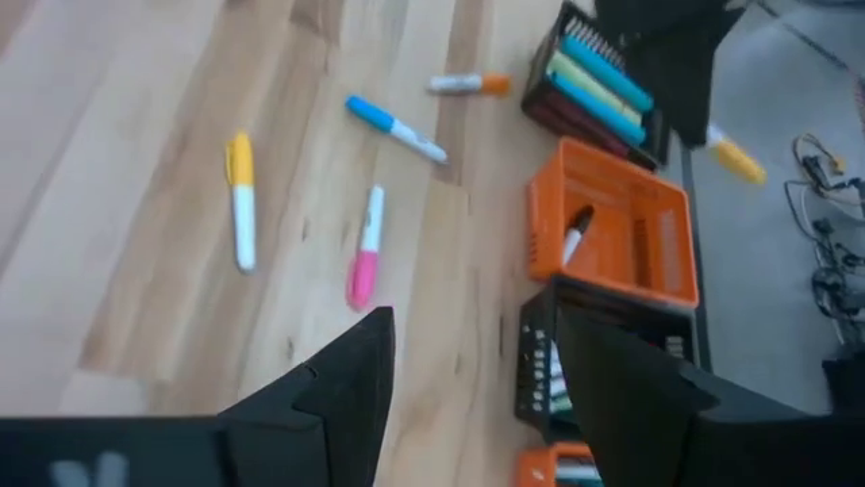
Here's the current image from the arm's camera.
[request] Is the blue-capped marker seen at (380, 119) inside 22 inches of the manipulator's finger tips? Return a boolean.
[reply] True
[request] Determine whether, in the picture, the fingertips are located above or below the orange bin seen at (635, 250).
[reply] Below
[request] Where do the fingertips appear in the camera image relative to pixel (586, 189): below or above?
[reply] Below
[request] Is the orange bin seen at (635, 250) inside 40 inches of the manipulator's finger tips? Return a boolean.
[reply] True
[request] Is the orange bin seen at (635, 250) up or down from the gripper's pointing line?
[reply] Down
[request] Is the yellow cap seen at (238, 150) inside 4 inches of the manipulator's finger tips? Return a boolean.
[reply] False
